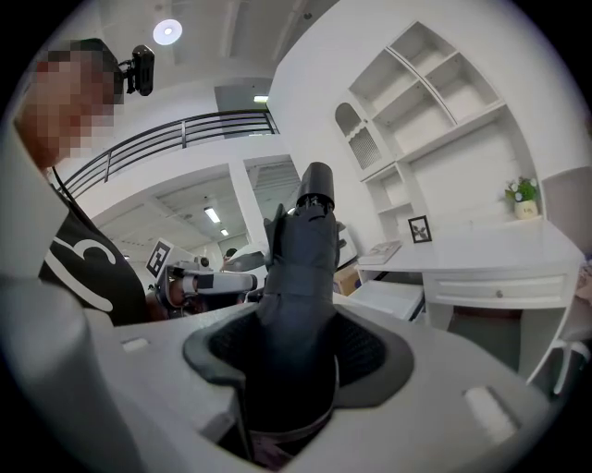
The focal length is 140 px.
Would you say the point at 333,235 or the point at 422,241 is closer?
the point at 333,235

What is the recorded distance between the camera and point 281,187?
389.4 centimetres

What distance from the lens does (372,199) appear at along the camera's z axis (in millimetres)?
955

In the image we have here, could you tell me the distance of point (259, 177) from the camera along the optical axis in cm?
293.5

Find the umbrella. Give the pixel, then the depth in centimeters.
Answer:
(301, 269), 9.7 centimeters

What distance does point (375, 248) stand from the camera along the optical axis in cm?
87.8

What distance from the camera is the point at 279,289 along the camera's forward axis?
0.308 ft

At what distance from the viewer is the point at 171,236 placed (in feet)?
11.144

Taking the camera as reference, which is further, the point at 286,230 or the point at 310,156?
the point at 310,156

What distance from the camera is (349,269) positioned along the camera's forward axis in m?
1.023

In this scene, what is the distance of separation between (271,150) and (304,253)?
2525 millimetres

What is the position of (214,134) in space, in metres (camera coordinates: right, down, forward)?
(-1.479, -1.810, 1.938)

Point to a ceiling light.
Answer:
(168,32)

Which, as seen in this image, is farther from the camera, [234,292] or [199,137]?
[199,137]

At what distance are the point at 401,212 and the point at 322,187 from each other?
1.228m

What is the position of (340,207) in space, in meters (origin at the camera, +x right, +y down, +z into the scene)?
(0.528, -0.348, 1.635)

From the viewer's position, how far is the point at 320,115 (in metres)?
1.381

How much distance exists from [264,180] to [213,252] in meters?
3.224

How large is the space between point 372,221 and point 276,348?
4.765 ft
